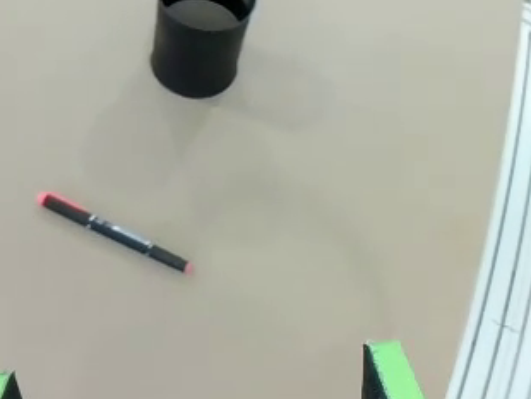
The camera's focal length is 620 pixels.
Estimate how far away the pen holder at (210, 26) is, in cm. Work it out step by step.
True size ≈ 7.2 cm
Edges: (156, 22), (243, 30)
Size in the image = √((243 − 156)² + (30 − 22)²) = 87 px
Distance = focal length × true size / size in the image = 620 × 7.2 / 87 = 51.3 cm
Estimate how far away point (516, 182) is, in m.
0.725
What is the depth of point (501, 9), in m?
0.659
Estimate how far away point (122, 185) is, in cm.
52.0
